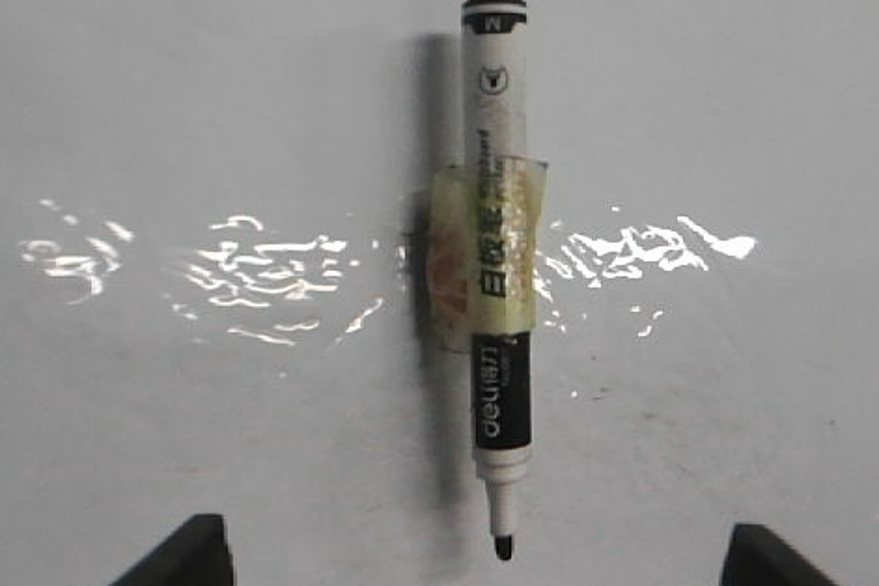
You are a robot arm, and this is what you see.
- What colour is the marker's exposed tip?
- Black
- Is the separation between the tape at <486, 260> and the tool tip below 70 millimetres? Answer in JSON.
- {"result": false}
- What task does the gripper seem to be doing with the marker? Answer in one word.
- Grasping
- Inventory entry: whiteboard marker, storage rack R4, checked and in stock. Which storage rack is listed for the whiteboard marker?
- The whiteboard marker is listed under storage rack R4.
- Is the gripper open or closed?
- Open
